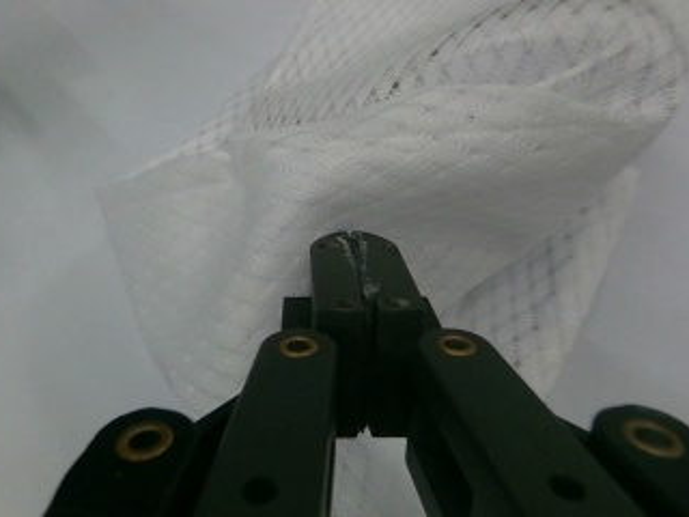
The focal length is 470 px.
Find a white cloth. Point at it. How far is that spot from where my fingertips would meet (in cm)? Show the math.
Where the fingertips would meet: pixel (359, 285), depth ≈ 11.2 cm
White cloth: pixel (448, 162), depth ≈ 13.3 cm
Forward = object depth - fingertip depth = 13.3 - 11.2 = 2.1 cm
Right of the fingertips ≈ 2.7 cm
Down from the fingertips ≈ -3.4 cm
Straight-line distance = √(forward² + right² + down²) = √(2.1² + 2.7² + (-3.4)²) = 4.8 cm
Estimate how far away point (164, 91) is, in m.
0.232
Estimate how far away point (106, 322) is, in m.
0.171
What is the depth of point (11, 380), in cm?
16.6
